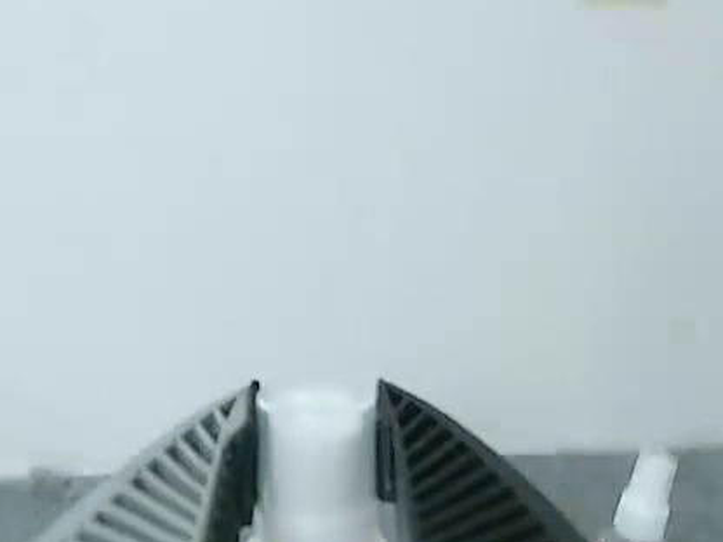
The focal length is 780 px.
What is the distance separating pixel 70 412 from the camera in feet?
1.932

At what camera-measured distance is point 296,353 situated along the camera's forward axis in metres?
0.585

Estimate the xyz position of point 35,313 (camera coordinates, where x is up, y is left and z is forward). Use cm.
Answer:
(-3.0, 23.2, 55.9)

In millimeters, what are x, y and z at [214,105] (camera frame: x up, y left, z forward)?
(108, 96, 511)

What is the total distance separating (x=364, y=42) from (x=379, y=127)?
5.6 centimetres

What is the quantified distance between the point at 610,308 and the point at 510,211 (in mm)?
112

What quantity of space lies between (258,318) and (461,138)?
0.639ft

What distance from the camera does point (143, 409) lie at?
593mm

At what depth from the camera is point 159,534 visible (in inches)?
3.50

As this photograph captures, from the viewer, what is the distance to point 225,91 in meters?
0.508

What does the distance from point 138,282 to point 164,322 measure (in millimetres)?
35

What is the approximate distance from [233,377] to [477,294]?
19.3 cm

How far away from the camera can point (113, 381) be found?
0.583 m

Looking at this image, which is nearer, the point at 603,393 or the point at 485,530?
the point at 485,530

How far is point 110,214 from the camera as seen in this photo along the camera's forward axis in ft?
1.753

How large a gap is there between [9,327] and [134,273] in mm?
100

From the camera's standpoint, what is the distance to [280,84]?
508mm

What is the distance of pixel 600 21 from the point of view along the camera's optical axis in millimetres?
502

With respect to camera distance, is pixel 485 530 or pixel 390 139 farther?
pixel 390 139

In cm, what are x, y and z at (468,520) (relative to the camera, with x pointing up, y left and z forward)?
(-2.9, -1.3, 9.2)
